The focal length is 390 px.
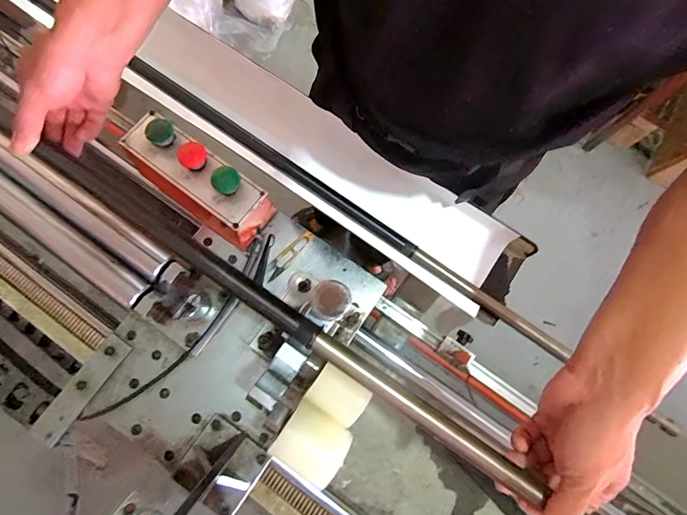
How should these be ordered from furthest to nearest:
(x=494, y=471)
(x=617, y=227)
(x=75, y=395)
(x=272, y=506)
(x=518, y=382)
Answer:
(x=617, y=227)
(x=518, y=382)
(x=272, y=506)
(x=75, y=395)
(x=494, y=471)

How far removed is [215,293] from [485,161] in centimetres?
41.9

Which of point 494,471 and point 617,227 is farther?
point 617,227

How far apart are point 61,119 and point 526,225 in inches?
70.58

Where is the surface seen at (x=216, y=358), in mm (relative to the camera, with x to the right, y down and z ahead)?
(-192, 152, 582)

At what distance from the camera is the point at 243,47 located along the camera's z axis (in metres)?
1.645

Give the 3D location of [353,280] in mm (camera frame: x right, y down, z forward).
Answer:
(15, 37, 619)

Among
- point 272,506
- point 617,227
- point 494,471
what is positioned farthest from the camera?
point 617,227

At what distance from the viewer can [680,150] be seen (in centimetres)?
150.7

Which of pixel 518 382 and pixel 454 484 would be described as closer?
pixel 454 484

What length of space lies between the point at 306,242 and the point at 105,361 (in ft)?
1.140

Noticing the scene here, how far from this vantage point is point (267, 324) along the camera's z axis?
0.592 m

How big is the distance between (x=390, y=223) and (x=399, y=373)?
0.442 meters

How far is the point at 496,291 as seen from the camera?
2.097ft

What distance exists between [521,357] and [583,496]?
1204 mm

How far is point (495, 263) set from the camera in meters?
0.650

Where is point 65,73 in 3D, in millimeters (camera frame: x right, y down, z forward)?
(-265, -175, 361)

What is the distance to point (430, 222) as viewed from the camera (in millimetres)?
1018

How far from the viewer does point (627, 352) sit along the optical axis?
1.061 feet

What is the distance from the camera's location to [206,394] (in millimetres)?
570

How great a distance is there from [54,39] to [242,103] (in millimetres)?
522

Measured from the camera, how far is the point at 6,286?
670 mm

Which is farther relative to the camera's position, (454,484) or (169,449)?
(454,484)
